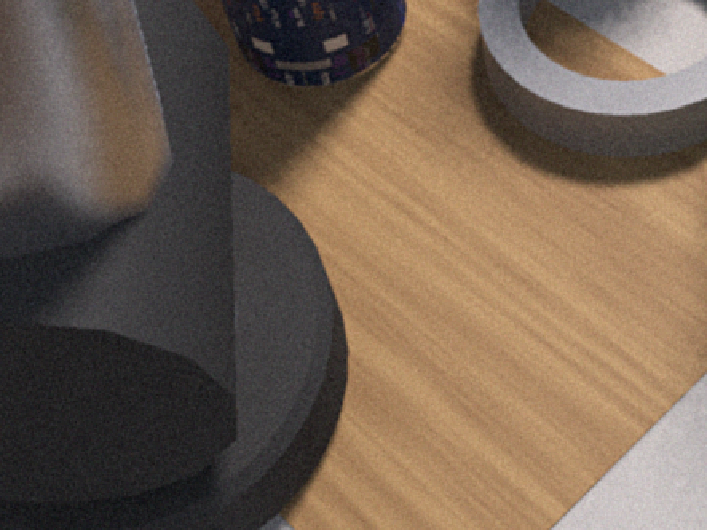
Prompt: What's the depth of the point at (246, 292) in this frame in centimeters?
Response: ~43.3 centimeters

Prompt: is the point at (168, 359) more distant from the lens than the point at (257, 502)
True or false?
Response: False

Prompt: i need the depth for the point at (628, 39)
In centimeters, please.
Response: ~50.3 centimeters

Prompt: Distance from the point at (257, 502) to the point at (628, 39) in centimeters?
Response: ~21.7 centimeters

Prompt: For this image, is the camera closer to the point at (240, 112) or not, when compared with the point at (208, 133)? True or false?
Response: False

